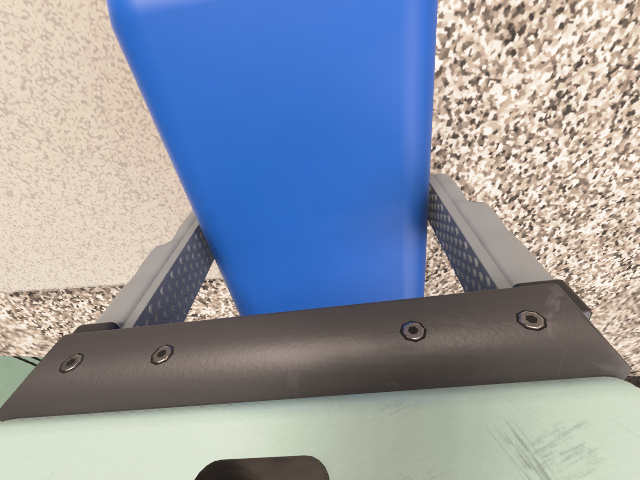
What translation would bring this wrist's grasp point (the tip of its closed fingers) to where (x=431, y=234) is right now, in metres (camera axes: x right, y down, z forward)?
(0.095, 0.010, 0.112)

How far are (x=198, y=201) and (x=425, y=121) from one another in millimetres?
87

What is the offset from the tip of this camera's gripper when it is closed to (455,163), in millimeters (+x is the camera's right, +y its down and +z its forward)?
(100, -42, 77)

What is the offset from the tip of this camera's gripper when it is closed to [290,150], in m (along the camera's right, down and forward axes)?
(-0.009, -0.016, -0.044)

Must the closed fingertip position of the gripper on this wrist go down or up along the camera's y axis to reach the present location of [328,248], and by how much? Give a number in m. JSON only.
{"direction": "down", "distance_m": 0.018}

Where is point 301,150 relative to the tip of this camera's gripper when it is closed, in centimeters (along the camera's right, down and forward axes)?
(-0.5, -1.6, -4.4)

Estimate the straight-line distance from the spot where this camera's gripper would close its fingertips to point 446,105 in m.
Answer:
0.124

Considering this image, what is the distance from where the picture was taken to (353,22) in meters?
0.087

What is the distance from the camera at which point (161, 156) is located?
20.7cm

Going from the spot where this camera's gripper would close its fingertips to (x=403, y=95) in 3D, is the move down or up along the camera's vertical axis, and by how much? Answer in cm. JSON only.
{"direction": "up", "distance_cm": 3.1}

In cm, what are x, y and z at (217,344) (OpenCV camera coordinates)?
(-2.1, 2.1, 6.4)

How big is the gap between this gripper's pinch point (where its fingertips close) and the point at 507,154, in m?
0.163

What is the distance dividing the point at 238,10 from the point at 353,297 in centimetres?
11.6

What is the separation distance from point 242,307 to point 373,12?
0.128 m

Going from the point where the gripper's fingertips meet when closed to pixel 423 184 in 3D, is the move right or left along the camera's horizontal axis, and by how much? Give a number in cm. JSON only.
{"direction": "right", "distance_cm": 4.1}

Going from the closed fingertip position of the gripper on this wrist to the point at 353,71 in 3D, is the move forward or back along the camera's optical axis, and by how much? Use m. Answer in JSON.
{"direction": "back", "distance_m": 0.058}

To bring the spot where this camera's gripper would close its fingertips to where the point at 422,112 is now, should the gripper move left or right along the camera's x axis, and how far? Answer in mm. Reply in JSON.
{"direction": "right", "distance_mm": 35}

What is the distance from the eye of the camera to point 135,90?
0.184m

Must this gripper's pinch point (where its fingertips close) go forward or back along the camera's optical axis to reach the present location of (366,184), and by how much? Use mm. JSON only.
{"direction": "back", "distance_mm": 37}

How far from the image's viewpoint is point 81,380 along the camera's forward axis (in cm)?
6.2
